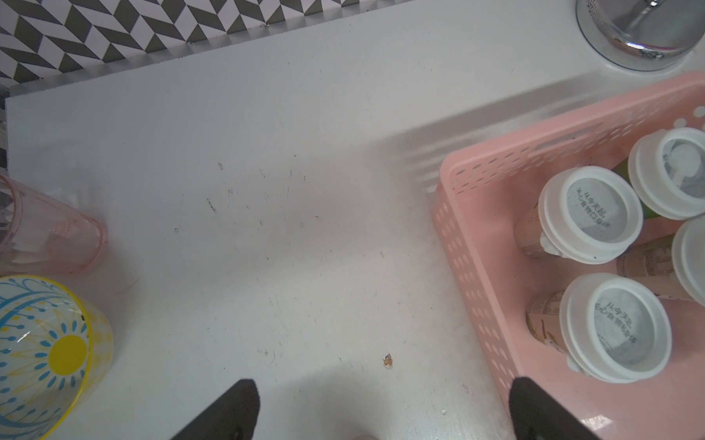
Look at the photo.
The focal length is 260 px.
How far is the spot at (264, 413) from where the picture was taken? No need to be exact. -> about 234 mm
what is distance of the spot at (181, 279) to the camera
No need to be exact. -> about 267 mm
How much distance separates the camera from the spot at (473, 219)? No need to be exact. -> about 272 mm
